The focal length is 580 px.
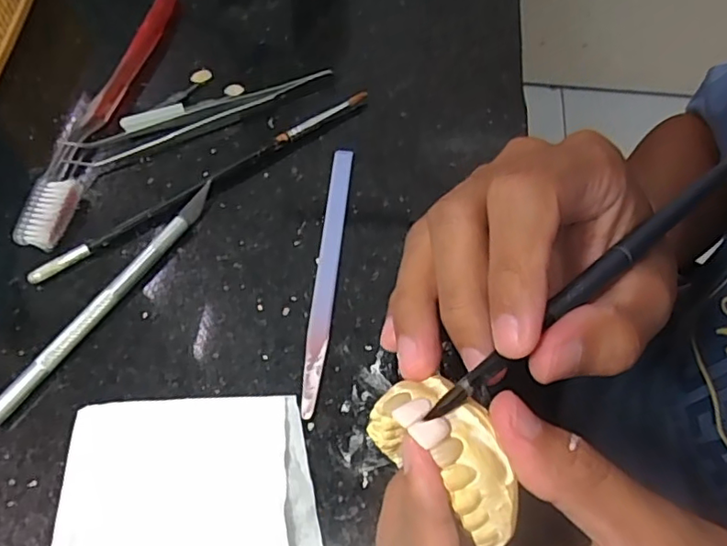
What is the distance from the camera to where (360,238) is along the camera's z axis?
0.915ft

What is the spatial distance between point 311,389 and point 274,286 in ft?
0.17

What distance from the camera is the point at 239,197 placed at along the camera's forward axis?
11.47 inches

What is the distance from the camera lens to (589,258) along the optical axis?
19.2 centimetres

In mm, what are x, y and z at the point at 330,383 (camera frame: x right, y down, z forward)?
(-14, 47, 245)

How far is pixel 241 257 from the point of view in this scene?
0.900 feet

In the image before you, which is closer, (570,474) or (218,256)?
(570,474)

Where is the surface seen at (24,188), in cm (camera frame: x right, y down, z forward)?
(-17.2, -4.2, 29.3)

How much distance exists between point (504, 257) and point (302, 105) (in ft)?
0.64

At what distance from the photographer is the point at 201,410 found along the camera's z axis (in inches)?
9.25

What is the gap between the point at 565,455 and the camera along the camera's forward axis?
151 millimetres

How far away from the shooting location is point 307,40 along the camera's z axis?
0.34m

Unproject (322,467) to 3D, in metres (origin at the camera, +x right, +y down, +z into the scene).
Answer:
(-0.016, 0.077, 0.229)

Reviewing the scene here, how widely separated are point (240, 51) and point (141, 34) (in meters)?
0.06

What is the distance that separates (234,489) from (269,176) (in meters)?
0.15

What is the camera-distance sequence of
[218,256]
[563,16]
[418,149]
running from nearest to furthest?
[218,256] < [418,149] < [563,16]

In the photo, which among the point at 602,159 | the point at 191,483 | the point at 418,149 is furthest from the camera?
the point at 418,149

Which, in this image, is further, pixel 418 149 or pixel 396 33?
pixel 396 33

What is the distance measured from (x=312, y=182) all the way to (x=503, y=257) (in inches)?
6.18

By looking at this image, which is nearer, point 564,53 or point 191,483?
point 191,483

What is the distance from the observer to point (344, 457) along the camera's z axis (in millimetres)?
230

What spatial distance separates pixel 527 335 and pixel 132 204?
0.21 meters

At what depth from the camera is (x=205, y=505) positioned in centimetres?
21.8
